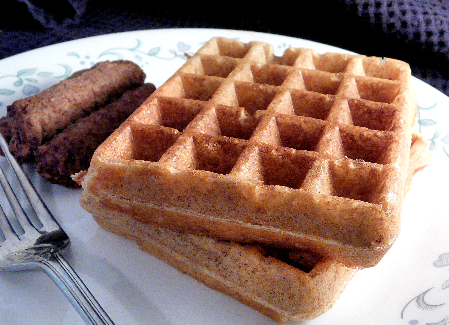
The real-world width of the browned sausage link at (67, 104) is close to 1.8cm.
